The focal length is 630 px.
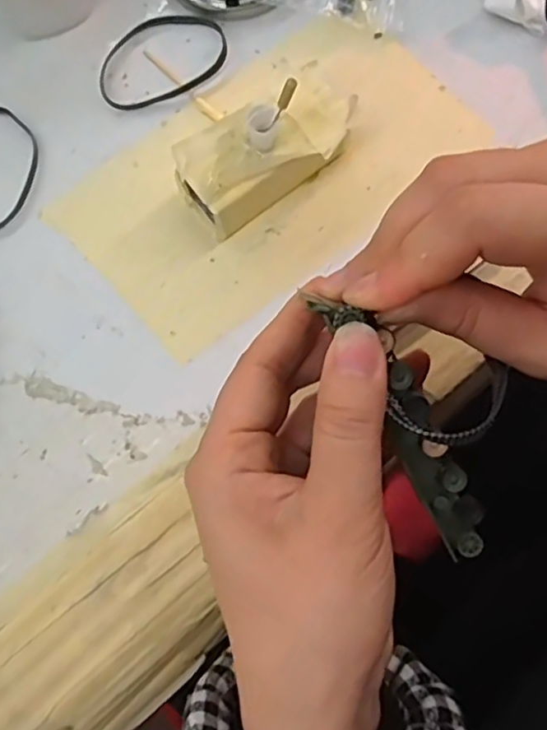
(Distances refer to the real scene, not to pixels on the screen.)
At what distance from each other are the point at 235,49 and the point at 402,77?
88mm

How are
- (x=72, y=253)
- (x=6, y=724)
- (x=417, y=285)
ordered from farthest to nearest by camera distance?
1. (x=72, y=253)
2. (x=6, y=724)
3. (x=417, y=285)

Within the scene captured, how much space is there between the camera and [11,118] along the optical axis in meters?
0.317

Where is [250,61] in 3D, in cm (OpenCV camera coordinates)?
(-1.2, -15.9, 32.2)

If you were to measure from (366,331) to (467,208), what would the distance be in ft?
0.144

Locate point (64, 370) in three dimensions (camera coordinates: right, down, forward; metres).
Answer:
(-0.098, 0.002, 0.296)

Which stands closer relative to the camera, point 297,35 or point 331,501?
point 331,501

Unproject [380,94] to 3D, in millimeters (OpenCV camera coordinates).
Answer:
(54, -138, 316)

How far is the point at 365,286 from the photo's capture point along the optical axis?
0.186 m

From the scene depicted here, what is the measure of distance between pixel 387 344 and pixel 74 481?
167 millimetres

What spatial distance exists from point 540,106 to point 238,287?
0.178 metres

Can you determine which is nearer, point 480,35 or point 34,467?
point 34,467

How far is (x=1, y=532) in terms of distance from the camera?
284 mm

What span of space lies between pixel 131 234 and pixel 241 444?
15.0 centimetres

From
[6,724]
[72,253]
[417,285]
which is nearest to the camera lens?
[417,285]

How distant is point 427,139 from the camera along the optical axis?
312 mm

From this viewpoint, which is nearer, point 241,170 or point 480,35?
point 241,170

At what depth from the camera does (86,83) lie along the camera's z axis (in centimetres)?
32.1

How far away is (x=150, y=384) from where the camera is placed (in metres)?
0.294

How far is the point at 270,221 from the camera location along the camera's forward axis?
30.6 cm

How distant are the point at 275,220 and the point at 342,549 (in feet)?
0.581

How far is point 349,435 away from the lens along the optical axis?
0.586 ft

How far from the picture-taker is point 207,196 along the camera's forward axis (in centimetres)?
27.4
